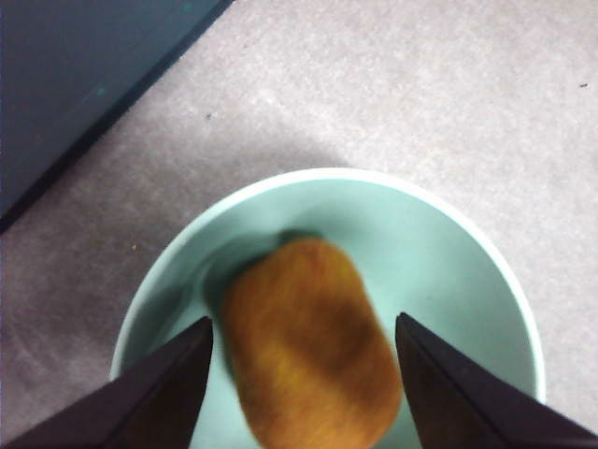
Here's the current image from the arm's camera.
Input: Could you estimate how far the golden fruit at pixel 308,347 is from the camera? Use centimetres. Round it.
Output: 13 cm
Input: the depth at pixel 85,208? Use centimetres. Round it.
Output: 16 cm
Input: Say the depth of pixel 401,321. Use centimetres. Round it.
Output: 12 cm
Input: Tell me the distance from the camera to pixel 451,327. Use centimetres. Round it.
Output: 15 cm
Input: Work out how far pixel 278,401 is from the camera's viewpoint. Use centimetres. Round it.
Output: 12 cm
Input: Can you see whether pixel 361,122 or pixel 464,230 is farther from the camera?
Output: Pixel 361,122
